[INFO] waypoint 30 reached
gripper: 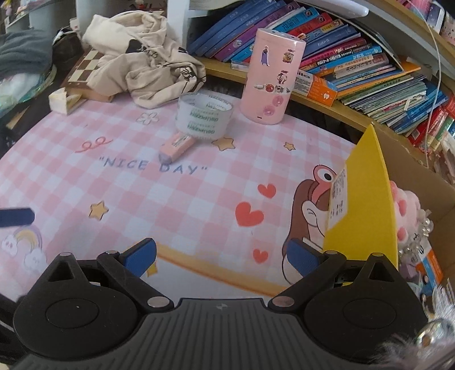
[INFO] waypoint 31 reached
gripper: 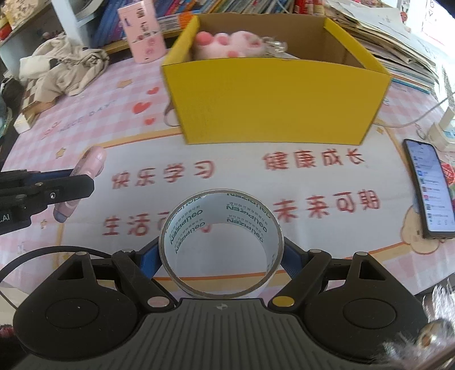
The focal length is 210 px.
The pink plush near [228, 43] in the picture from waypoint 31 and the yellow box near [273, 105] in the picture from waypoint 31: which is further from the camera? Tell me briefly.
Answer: The pink plush is deeper.
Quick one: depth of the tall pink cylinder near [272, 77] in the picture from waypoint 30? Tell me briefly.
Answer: I'd say 29.6 cm.
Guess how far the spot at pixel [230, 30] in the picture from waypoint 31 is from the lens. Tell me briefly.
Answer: 29.7 cm from the camera.
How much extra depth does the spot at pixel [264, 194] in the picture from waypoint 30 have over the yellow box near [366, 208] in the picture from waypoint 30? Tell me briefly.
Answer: The spot at pixel [264, 194] in the picture from waypoint 30 is farther by 10.7 cm.
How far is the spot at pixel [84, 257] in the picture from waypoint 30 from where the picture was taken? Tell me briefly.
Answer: 18.6 cm from the camera.
